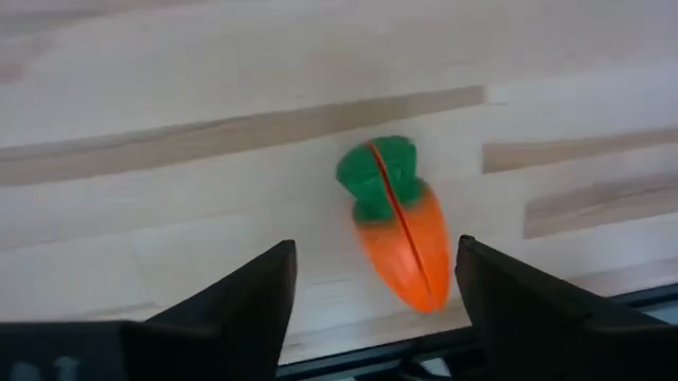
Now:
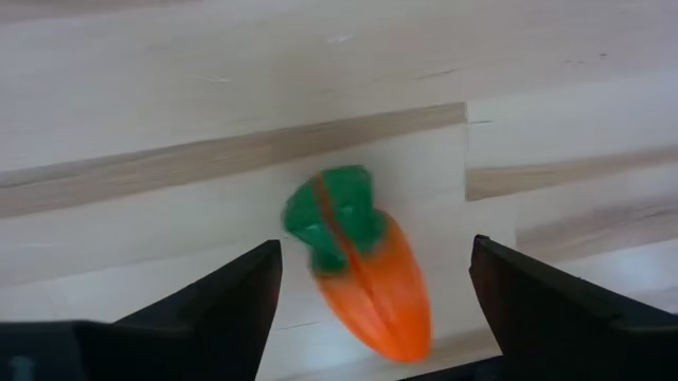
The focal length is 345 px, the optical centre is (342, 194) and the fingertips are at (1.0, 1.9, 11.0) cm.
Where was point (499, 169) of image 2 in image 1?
[511, 146]
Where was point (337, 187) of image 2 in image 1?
[388, 151]
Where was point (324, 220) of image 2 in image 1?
[379, 176]
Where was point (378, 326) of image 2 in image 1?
[408, 274]
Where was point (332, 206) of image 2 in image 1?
[385, 166]
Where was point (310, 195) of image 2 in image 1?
[365, 156]
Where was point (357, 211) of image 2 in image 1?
[404, 171]
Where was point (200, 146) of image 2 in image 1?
[264, 117]
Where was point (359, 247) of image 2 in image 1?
[402, 202]
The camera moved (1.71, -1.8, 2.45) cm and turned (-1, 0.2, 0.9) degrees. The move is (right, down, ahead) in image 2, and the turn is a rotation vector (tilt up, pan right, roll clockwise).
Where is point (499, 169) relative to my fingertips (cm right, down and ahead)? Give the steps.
In image 1: (511, 146)
Lens distortion: small
With the camera's turn undone = (511, 146) rotated by (1, -0.2, -0.9) degrees = (509, 137)
Disparity in y = 137 − 169 = -32 px
Pixels from centre = 137 − 194 = -57 px
Depth = (focal length × move down − pixels from centre × move ahead) ÷ disparity = (345 × (-1.8) − (-57) × 2.45) ÷ (-32) = (-621 − (-139.65)) ÷ (-32) = -481.35 ÷ (-32) = 15.0 cm
Right of the camera = (x − centre x) × depth ÷ focal length = (499 − 342) × 15.0 ÷ 345 = 6.8 cm
Down from the camera = (y − centre y) × depth ÷ focal length = (169 − 194) × 15.0 ÷ 345 = -1.1 cm
Offset = (right, down, depth) − fingertips = (6.8, -1.1, 15.0) − (1.0, 1.9, 11.0) = (5.8, -3.0, 4.0) cm
Between the fingers? no
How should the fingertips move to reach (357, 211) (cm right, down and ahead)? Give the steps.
In image 1: (404, 171)
Lens distortion: small
With the camera's turn undone = (404, 171) rotated by (1, -0.2, -0.9) degrees = (402, 164)
Disparity in y = 164 − 211 = -47 px
Pixels from centre = 164 − 194 = -30 px
Depth = (focal length × move down − pixels from centre × move ahead) ÷ disparity = (345 × (-1.8) − (-30) × 2.45) ÷ (-47) = (-621 − (-73.5)) ÷ (-47) = -547.5 ÷ (-47) = 11.6 cm
Right of the camera = (x − centre x) × depth ÷ focal length = (357 − 342) × 11.6 ÷ 345 = 0.5 cm
Down from the camera = (y − centre y) × depth ÷ focal length = (211 − 194) × 11.6 ÷ 345 = 0.6 cm
Offset = (right, down, depth) − fingertips = (0.5, 0.6, 11.6) − (1.0, 1.9, 11.0) = (-0.5, -1.3, 0.6) cm
Between the fingers? maybe
